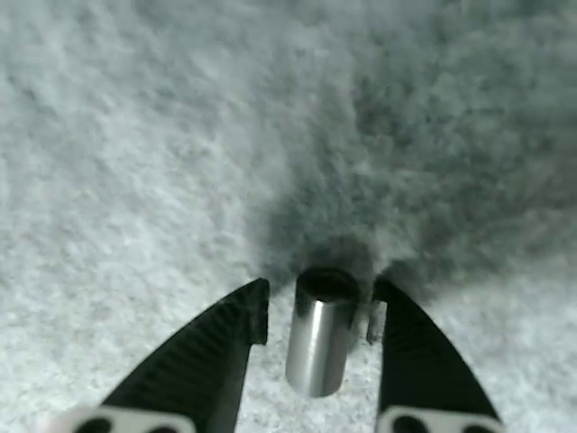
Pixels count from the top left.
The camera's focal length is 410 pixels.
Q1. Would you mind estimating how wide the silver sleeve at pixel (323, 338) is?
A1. roughly 17 millimetres

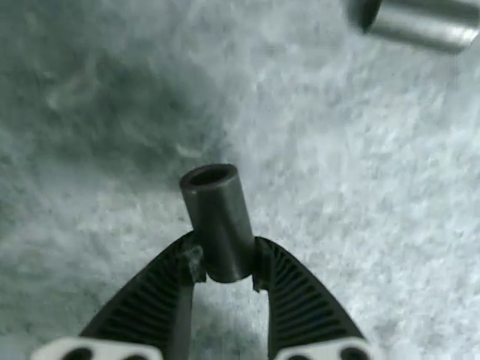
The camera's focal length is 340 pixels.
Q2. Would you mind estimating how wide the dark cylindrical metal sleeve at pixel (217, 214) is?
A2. roughly 19 millimetres

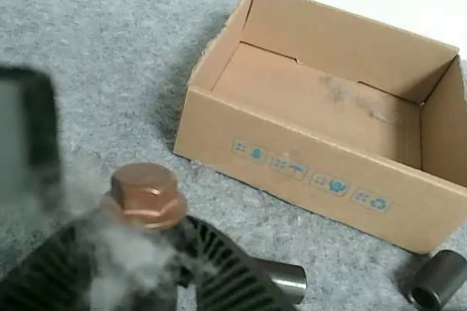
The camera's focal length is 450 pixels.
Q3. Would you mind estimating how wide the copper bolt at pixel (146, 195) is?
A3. roughly 14 millimetres

